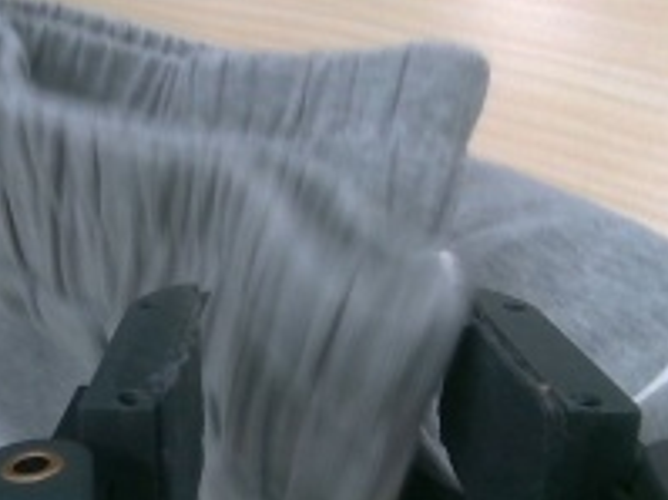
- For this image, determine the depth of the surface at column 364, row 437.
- 3.9 inches.
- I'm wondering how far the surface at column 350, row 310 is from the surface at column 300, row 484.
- 1.2 inches.
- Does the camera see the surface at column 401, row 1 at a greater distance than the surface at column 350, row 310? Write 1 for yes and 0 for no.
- 1
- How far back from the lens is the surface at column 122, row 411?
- 2.6 inches.
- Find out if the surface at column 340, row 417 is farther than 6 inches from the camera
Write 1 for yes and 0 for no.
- 0
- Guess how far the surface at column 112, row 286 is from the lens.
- 6.1 inches.
